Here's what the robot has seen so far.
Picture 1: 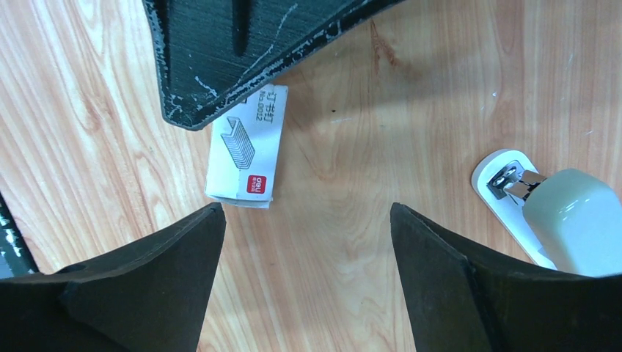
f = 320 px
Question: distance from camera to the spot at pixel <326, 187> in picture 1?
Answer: Maybe 168 mm.

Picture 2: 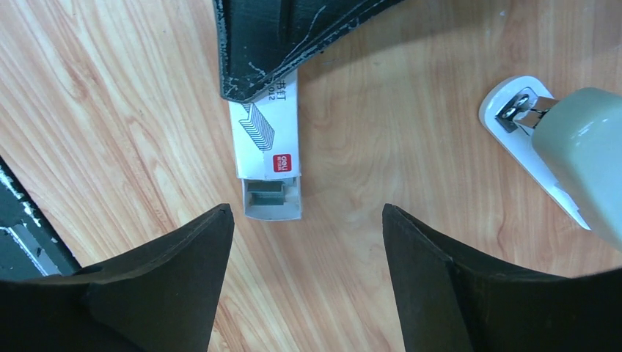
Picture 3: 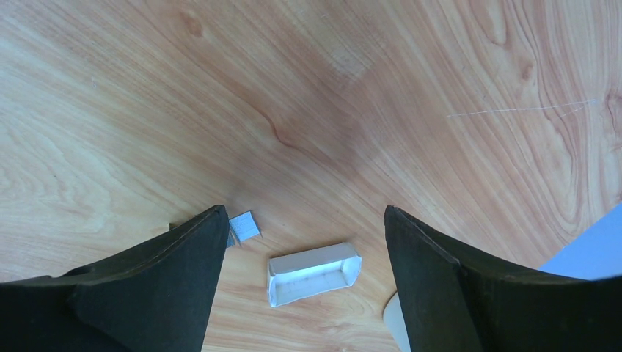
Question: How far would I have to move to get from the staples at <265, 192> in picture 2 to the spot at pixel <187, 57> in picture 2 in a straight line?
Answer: It comes to 74 mm.

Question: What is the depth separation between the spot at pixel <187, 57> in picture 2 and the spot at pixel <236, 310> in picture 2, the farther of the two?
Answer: by 60 mm

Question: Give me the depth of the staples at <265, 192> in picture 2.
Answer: 158 mm or so.

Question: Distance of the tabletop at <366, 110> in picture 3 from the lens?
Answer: The camera is 157 mm from the tabletop at <366, 110> in picture 3.

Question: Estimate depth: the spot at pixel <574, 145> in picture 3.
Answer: 242 mm from the camera.

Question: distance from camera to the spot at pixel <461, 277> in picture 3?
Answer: It's about 73 mm away.

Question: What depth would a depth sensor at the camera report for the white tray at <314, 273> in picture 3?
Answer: The camera is 197 mm from the white tray at <314, 273> in picture 3.

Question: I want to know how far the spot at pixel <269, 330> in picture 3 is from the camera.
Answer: The depth is 229 mm.

